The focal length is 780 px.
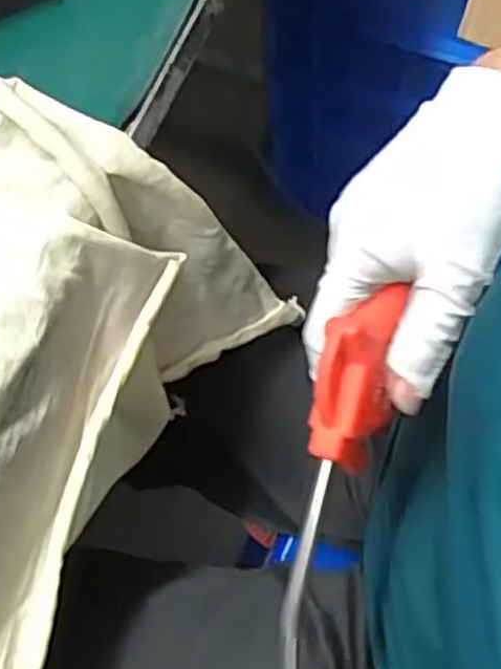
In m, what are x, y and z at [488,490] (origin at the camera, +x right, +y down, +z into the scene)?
(0.068, 0.044, 0.222)

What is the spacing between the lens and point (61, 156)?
0.322 m

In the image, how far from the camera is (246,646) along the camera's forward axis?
438mm

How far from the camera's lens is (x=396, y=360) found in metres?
0.294

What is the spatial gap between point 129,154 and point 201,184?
1.006m

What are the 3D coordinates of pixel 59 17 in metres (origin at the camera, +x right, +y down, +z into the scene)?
(-0.091, -0.151, 0.368)

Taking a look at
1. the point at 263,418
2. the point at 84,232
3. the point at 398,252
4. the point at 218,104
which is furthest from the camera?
the point at 218,104

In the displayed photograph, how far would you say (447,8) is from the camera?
27.26 inches

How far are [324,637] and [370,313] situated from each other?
0.197m

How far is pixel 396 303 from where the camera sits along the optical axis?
298 millimetres

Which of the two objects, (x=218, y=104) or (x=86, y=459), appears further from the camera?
(x=218, y=104)

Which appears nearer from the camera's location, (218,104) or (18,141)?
(18,141)

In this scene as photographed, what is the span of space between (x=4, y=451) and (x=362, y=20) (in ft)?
1.921

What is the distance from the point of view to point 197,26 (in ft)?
1.216

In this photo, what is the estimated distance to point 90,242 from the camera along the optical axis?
1.060 feet

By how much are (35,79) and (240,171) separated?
37.70 inches

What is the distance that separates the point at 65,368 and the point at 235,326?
123 millimetres

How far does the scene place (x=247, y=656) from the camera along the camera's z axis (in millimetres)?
436

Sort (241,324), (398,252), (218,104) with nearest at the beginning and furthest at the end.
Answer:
(398,252)
(241,324)
(218,104)

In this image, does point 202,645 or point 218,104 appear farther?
point 218,104

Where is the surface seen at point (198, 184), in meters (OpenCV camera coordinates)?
(-0.088, -0.258, 1.326)

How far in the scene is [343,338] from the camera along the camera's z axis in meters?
0.281

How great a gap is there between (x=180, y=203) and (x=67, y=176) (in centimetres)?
5.6
